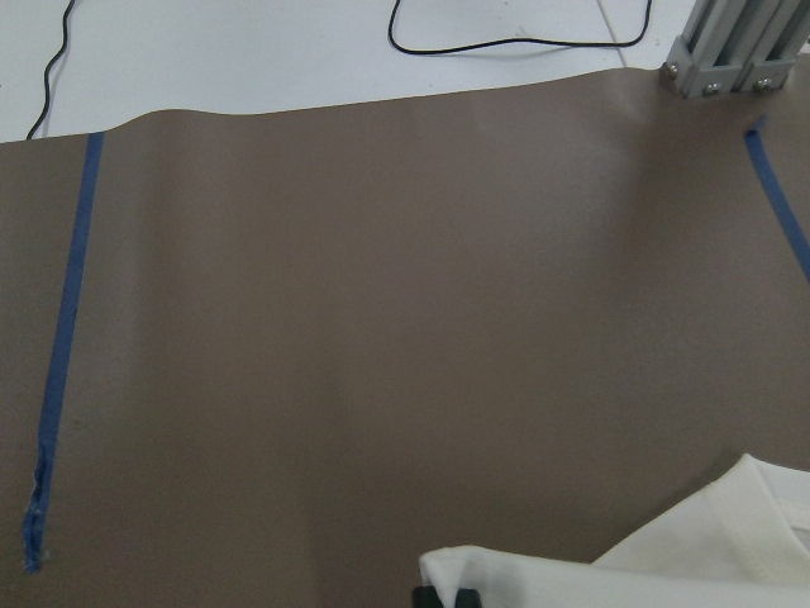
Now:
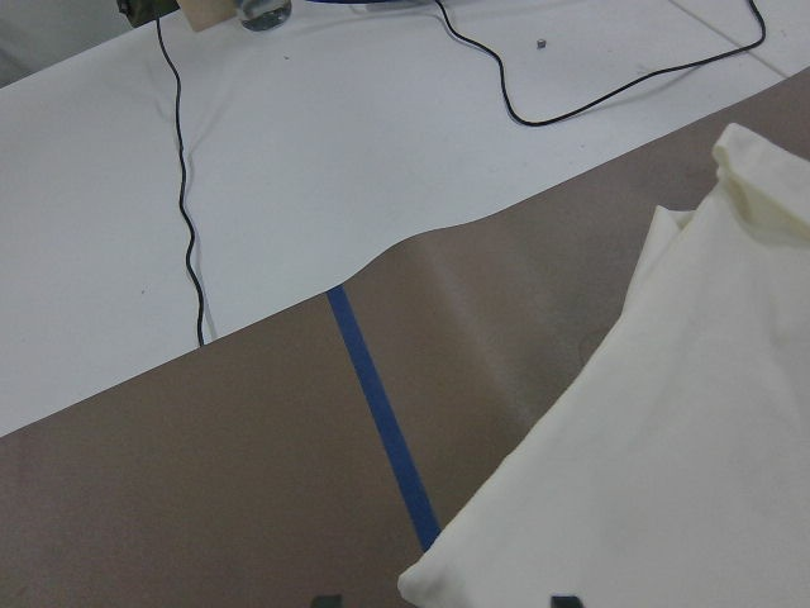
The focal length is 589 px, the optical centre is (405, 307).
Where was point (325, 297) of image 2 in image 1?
[86, 138]
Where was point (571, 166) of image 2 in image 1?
hidden
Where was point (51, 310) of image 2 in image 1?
out of view
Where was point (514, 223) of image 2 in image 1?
[265, 127]
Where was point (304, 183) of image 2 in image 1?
[181, 33]
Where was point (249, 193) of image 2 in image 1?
[130, 26]
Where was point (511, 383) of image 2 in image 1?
[184, 253]
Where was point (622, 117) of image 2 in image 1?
[478, 70]
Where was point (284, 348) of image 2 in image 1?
[33, 169]
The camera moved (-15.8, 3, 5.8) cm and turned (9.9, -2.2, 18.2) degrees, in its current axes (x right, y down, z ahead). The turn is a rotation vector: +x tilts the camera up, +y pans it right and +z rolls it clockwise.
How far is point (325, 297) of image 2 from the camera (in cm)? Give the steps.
In image 1: (86, 138)
Lens distortion: small
Corrected for the turn = (86, 138) rotated by (-9.9, 2.2, -18.2) degrees = (101, 344)
Shift in x = 101 - 325 = -224 px
Pixels from centre = 101 - 405 = -304 px
Depth = (focal length * move right - pixels from centre * move ahead) / shift = (589 * (-15.8) - (-304) * 5.8) / (-224) = (-9306.2 - (-1763.2)) / (-224) = -7543 / (-224) = 33.7 cm
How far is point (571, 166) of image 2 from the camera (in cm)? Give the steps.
In image 1: hidden, so can't triangulate
Depth ~ 49.4 cm
